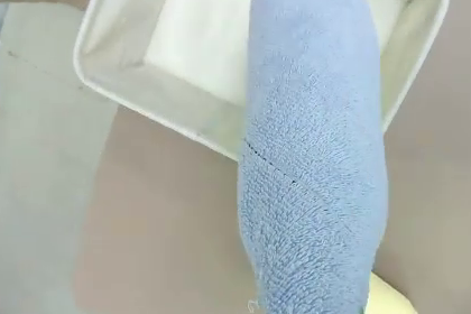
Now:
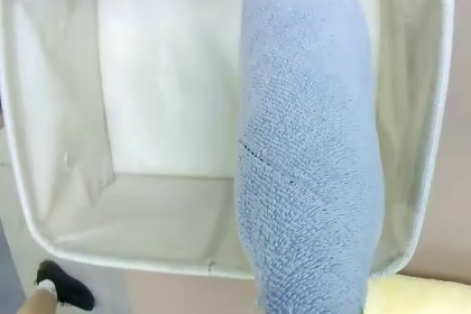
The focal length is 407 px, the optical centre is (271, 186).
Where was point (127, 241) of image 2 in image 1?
[140, 98]
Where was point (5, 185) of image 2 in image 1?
[3, 72]
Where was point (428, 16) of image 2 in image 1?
[424, 25]
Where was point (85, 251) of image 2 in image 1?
[106, 90]
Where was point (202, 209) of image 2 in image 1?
[202, 109]
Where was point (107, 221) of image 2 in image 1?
[127, 83]
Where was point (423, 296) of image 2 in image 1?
hidden
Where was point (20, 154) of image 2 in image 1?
out of view
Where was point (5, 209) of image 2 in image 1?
out of view
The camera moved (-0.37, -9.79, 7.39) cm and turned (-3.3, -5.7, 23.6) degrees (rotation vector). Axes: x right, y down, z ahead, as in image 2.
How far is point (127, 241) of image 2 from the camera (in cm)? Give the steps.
Same point in image 1: (140, 98)
Lens distortion: too large to triangulate
Depth by eye ≈ 30.3 cm
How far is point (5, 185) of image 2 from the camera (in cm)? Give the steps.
Same point in image 1: (3, 72)
Lens distortion: too large to triangulate
Depth by eye ≈ 145.4 cm
